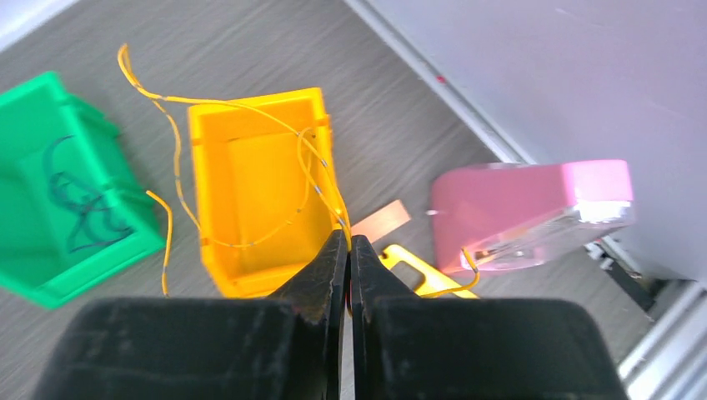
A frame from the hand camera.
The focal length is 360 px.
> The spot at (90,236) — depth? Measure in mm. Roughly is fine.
371 mm.
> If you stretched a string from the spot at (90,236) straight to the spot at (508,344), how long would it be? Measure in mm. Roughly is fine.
447 mm.
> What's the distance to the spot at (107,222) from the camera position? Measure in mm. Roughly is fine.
374 mm.
